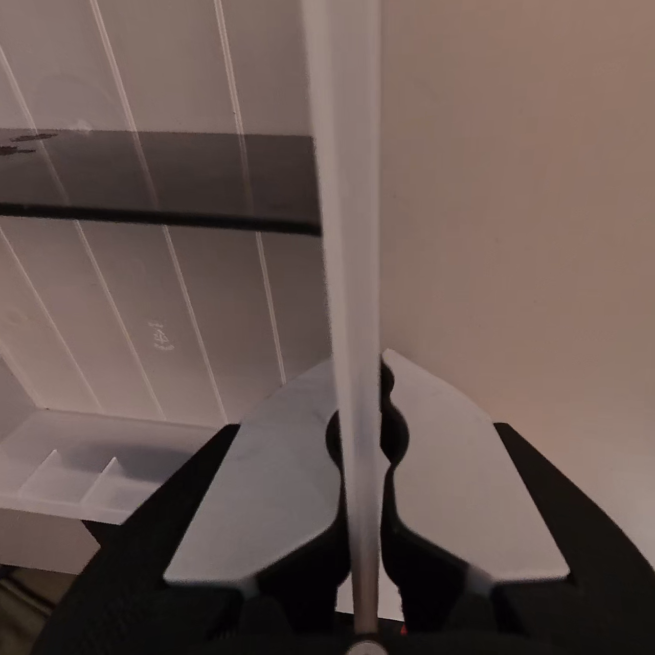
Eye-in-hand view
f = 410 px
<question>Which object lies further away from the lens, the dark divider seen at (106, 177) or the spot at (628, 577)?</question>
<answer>the dark divider seen at (106, 177)</answer>
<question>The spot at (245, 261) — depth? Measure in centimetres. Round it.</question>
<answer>16 cm</answer>
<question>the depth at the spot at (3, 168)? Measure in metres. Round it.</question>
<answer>0.12 m</answer>
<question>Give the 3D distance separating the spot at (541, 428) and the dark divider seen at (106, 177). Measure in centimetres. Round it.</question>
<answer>18 cm</answer>
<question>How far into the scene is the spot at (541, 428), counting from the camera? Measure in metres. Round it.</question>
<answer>0.17 m</answer>
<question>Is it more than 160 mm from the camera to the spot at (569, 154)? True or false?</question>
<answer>false</answer>
